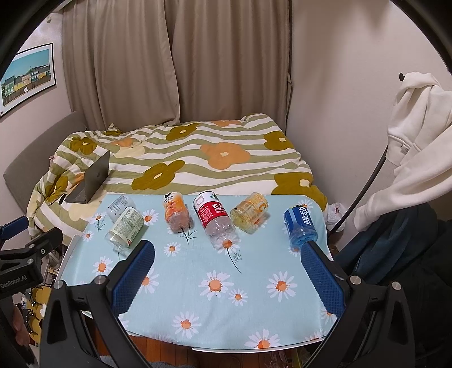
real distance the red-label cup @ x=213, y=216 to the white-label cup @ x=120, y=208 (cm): 25.8
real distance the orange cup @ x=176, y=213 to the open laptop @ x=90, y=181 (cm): 72.1
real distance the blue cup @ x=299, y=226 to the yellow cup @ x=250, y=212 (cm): 11.6
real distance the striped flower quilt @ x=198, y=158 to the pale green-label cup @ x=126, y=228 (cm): 64.6
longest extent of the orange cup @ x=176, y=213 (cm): 10.2
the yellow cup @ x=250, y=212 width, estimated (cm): 9.6
